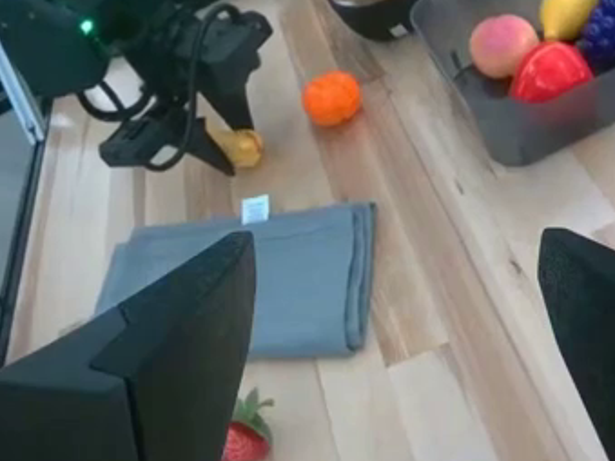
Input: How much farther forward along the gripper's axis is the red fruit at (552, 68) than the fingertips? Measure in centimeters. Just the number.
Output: 30.2
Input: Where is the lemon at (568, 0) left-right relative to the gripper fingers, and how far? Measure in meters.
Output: 0.162 to the right
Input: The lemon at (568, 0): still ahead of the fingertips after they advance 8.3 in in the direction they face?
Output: yes
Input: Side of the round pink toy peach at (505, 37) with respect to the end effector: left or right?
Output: right
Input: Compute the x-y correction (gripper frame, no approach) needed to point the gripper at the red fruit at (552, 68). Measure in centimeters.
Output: 13.1 to the right, 3.3 down
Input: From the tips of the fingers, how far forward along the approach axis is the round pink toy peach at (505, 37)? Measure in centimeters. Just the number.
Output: 36.1
